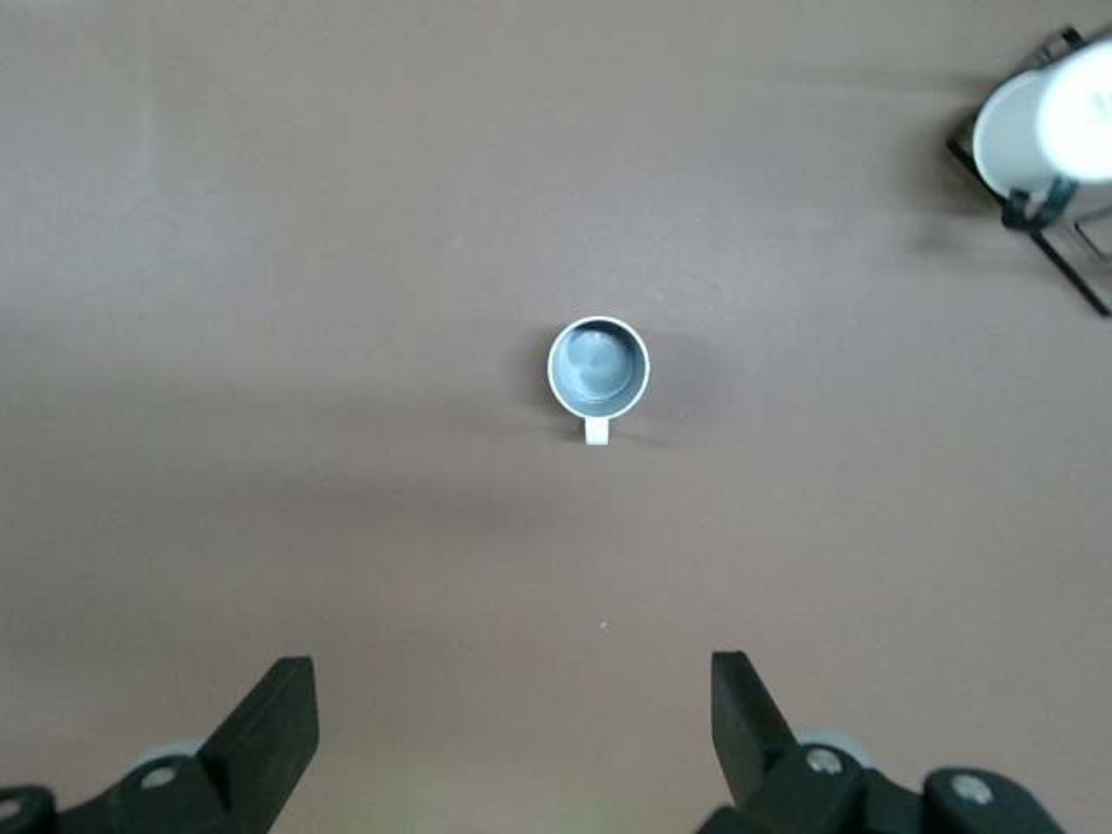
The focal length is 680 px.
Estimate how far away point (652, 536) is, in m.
0.658
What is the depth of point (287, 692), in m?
0.135
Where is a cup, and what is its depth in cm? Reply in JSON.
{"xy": [596, 357], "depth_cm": 61.3}
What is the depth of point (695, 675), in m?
0.675
